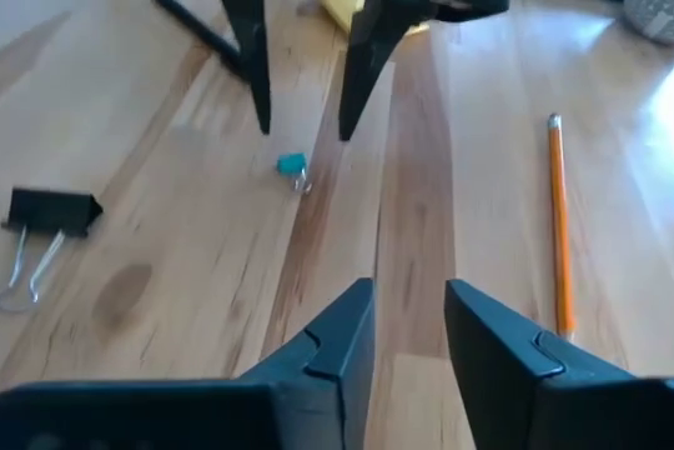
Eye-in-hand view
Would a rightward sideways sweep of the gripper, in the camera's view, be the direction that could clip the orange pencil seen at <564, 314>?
yes
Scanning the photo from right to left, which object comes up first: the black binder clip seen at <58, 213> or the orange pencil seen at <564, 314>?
the orange pencil
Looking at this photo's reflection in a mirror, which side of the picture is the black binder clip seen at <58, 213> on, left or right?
right
